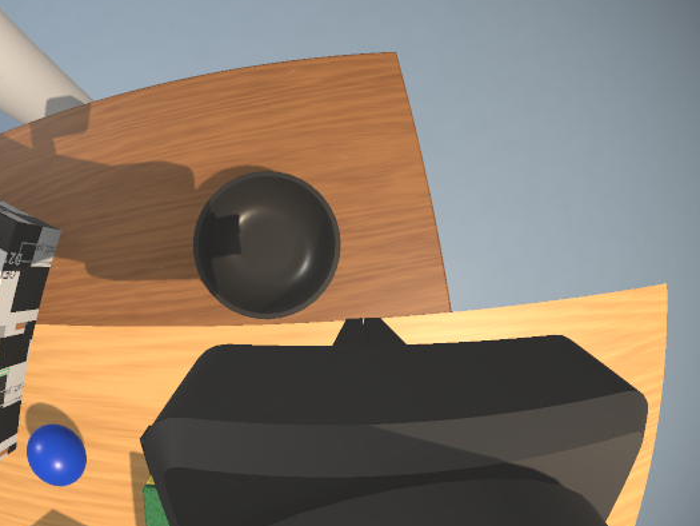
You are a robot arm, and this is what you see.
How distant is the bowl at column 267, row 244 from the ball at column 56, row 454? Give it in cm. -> About 19.0 cm.
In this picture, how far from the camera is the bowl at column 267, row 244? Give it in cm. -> About 23.0 cm.
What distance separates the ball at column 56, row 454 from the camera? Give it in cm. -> About 17.3 cm.
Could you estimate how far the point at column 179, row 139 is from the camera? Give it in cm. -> About 22.7 cm.
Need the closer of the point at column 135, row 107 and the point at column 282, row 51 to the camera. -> The point at column 135, row 107.
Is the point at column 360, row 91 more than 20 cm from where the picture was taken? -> Yes.
